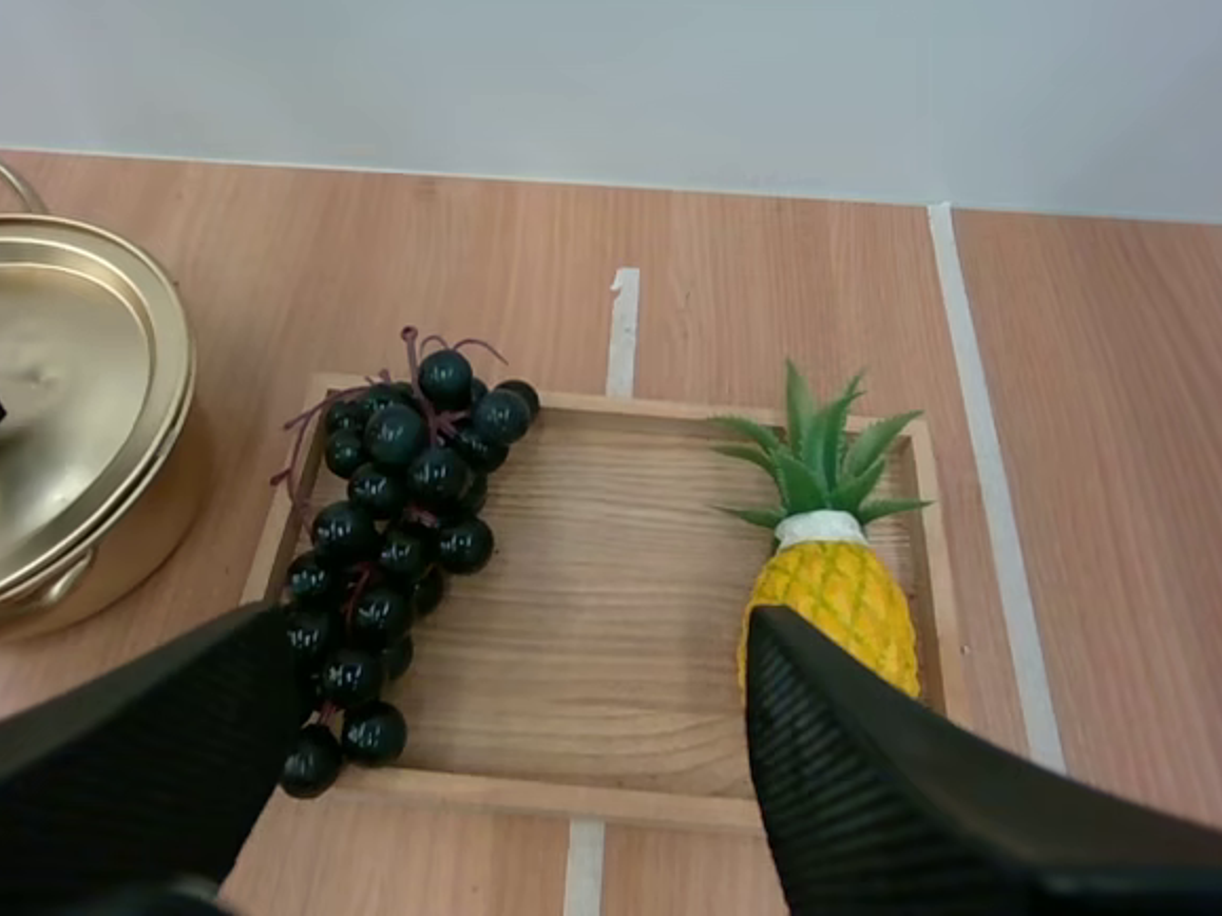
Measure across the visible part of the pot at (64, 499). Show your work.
Physical span ≈ 15.7 cm
Opposite edges: (69, 220), (69, 623)
Apparent span = 623 − 220 = 403 px
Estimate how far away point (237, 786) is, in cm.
10.0
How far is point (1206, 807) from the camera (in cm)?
28.7
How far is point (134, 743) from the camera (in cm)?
8.0
